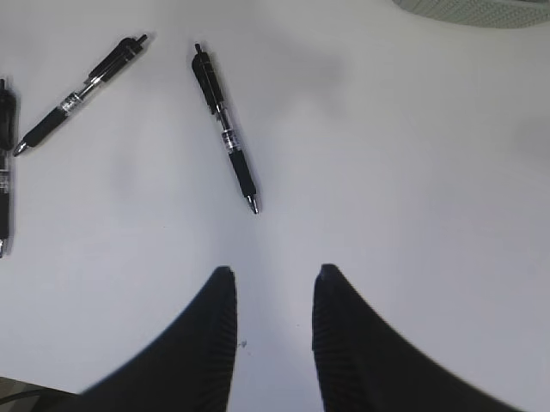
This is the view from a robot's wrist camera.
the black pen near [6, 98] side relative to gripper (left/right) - left
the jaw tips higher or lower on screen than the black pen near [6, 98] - lower
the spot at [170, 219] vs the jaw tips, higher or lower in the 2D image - higher
